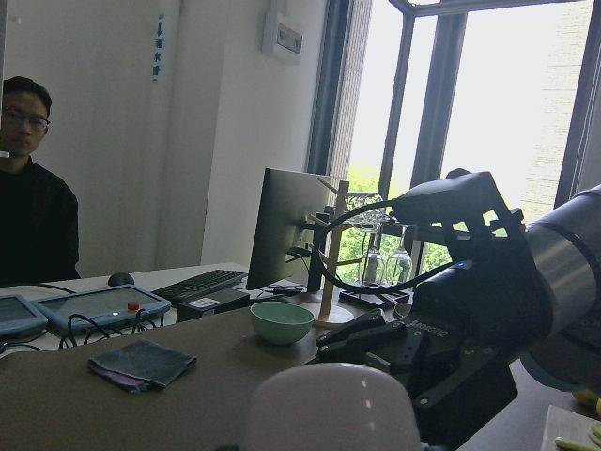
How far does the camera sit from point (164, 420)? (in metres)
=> 0.57
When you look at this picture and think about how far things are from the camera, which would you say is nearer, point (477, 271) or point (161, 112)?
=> point (477, 271)
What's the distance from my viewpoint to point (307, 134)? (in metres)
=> 3.16
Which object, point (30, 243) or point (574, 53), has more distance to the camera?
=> point (574, 53)
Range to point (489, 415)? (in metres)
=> 0.24
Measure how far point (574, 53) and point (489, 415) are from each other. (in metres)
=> 2.75
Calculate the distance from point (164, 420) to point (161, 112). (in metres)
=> 2.26
